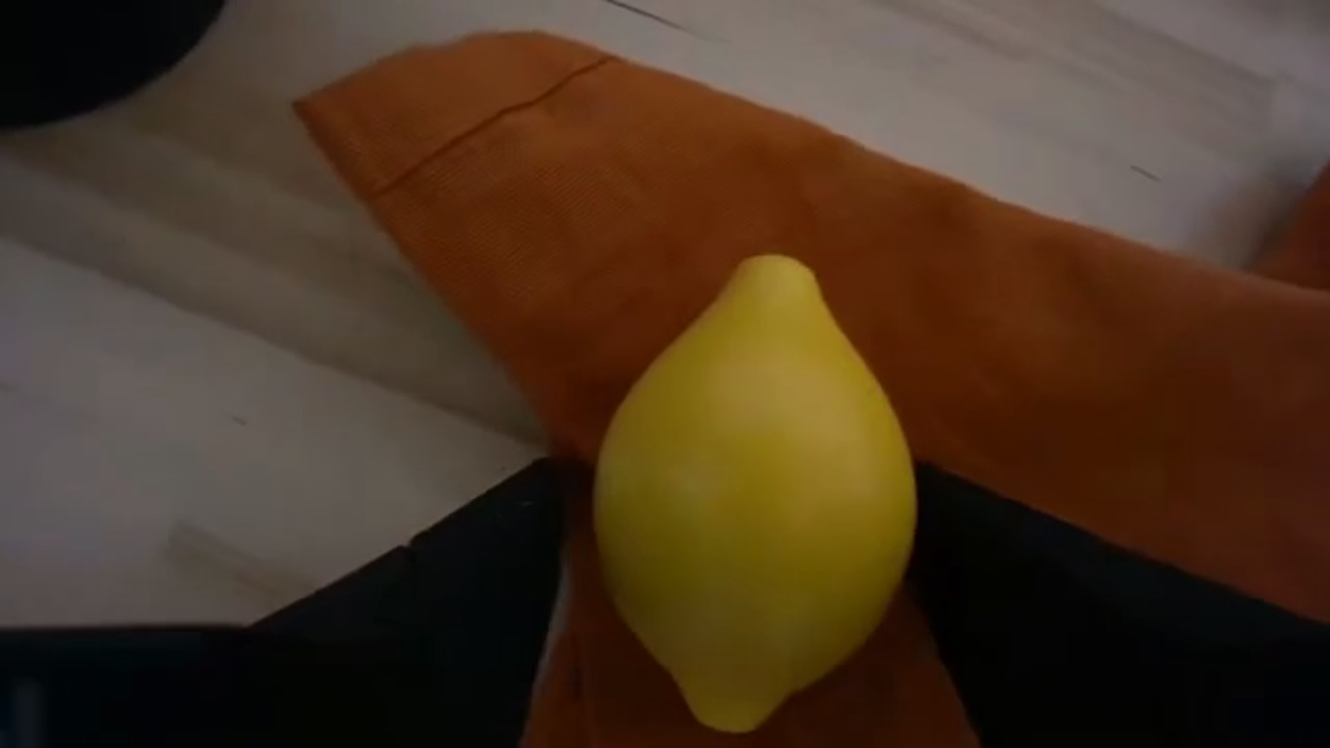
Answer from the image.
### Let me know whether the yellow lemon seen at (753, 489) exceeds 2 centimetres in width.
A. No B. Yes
B. Yes

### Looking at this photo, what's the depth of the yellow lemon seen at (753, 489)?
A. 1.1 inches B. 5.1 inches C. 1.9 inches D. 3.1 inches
D. 3.1 inches

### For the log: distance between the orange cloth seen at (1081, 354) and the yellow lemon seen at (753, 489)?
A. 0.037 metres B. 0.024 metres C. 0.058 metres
C. 0.058 metres

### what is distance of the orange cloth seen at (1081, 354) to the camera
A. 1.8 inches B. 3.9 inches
B. 3.9 inches

